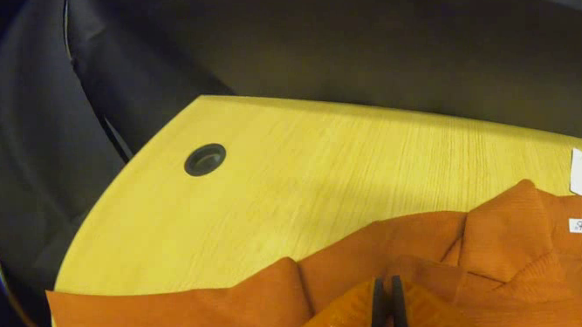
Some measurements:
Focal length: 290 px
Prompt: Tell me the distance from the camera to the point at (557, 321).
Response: The camera is 9.4 cm from the point at (557, 321).

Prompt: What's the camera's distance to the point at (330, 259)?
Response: 19.5 cm.

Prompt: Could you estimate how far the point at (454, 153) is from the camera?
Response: Its depth is about 24.3 cm.

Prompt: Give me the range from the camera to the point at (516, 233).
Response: 15.1 cm.

